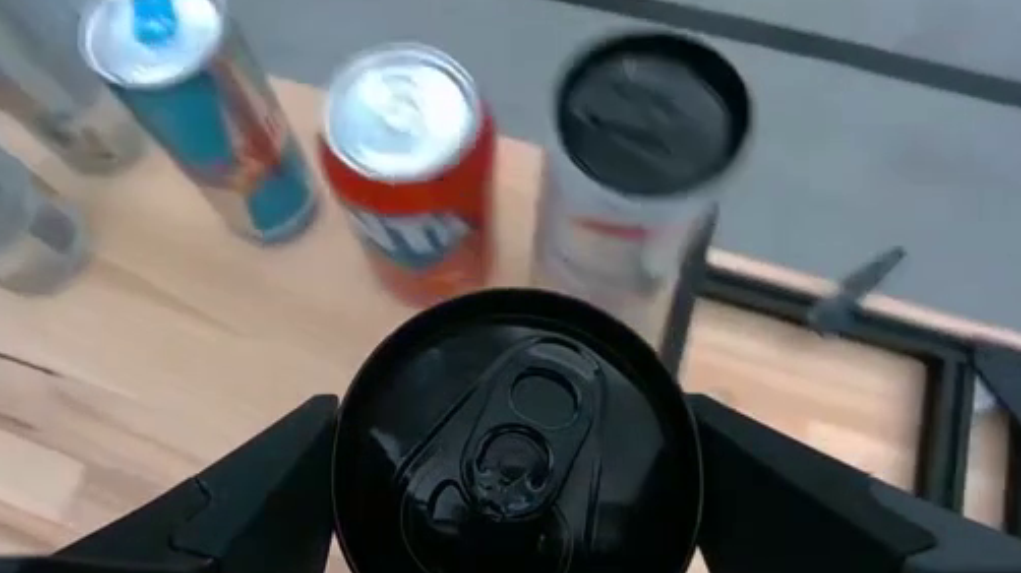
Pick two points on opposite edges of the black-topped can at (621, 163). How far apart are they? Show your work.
True span ≈ 4.8 cm
Edge pixels: (558, 136), (715, 204)
Span in pixels = √((715 - 558)² + (204 - 136)²) = 171 px
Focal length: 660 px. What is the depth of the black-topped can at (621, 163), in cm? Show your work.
Distance = focal length × true span / span in pixels = 660 × 4.8 / 171 = 18.5 cm
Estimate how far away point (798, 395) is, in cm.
44.9
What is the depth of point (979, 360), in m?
0.422
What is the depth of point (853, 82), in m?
1.491
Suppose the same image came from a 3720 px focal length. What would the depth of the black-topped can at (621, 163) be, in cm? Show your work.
Distance = focal length × true span / span in pixels = 3720 × 4.8 / 171 = 104.4 cm
